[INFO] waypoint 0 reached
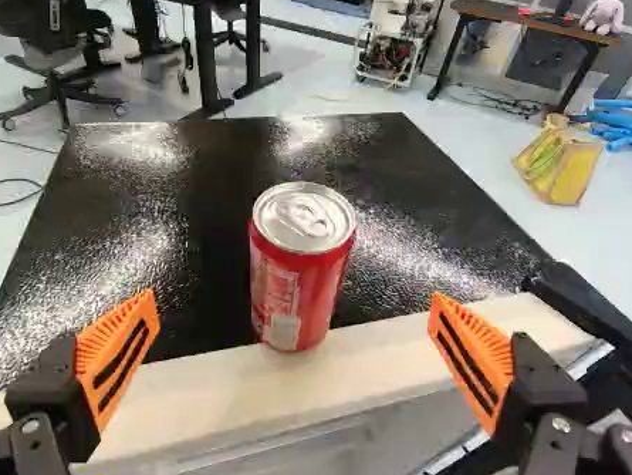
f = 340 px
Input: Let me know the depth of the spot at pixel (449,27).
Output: The depth is 271.0cm.
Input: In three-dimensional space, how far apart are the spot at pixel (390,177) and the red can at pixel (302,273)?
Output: Around 25.6cm.
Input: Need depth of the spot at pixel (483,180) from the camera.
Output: Its depth is about 199.2cm.
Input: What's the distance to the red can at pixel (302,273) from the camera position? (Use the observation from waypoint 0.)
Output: Its depth is about 17.9cm.
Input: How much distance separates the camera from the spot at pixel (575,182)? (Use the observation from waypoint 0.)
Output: Estimated at 182.7cm.
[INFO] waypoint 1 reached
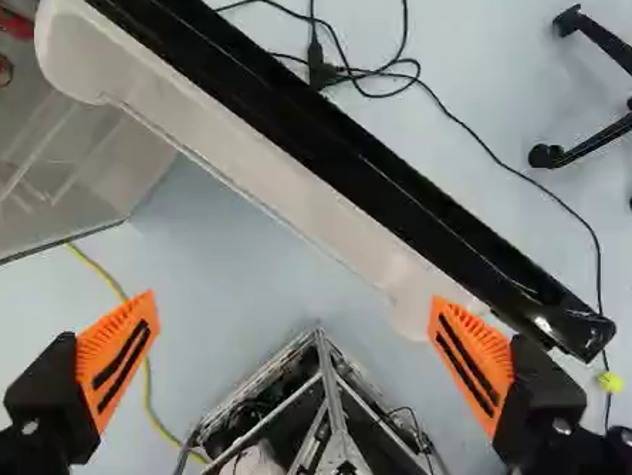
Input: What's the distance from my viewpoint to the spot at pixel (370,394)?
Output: 106.5cm, roughly.
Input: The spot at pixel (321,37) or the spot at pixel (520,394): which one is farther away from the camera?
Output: The spot at pixel (321,37) is deeper.
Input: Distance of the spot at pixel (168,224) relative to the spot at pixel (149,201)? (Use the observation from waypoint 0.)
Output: Roughly 4.0cm in a straight line.
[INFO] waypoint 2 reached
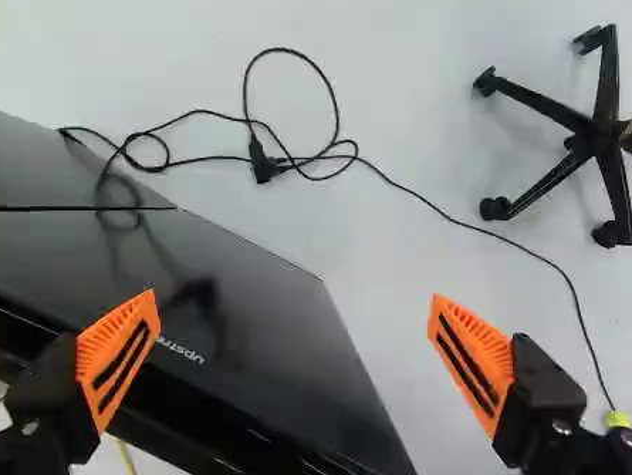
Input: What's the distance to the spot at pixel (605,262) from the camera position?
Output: Close to 111.2cm.
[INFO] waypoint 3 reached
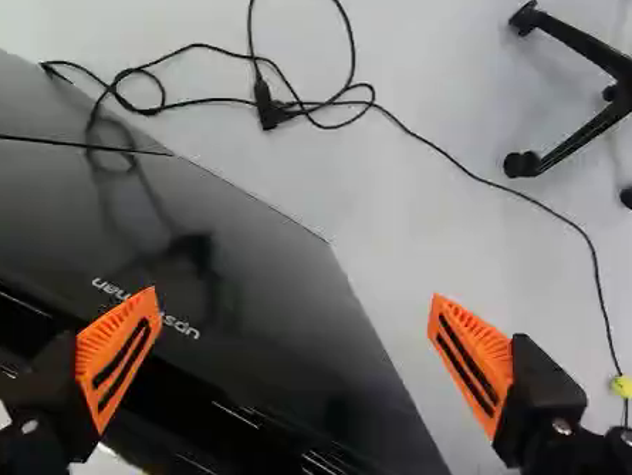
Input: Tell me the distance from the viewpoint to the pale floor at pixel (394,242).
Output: 98.8cm.
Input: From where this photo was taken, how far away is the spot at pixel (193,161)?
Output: I'd say 89.6cm.
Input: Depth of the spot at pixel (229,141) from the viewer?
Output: The depth is 89.4cm.
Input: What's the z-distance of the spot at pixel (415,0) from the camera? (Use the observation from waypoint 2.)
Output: Somewhere near 99.6cm.
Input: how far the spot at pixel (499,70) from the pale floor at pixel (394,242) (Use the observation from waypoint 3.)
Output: 53.7cm
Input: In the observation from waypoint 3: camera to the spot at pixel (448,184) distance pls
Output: 97.2cm.
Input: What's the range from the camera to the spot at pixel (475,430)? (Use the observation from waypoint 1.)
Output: 120.1cm or so.
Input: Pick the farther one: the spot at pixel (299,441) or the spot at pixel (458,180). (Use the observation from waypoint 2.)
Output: Farther: the spot at pixel (458,180)
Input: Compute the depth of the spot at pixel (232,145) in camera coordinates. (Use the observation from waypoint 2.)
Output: 97.6cm.
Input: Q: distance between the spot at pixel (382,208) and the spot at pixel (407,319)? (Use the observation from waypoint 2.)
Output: About 34.6cm apart.
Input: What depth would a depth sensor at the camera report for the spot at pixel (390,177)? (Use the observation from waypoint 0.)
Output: About 40.1cm from the camera.
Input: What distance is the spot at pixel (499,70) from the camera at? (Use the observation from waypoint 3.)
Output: It's about 92.6cm away.
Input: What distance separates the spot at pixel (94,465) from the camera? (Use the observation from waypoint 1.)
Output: The spot at pixel (94,465) sits about 109.0cm away.
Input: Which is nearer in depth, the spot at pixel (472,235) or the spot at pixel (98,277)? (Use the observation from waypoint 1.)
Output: Closer: the spot at pixel (472,235)
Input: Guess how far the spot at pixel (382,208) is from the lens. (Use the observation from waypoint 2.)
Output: It's 103.3cm away.
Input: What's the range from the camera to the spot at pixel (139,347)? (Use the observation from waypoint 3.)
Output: The depth is 15.6cm.
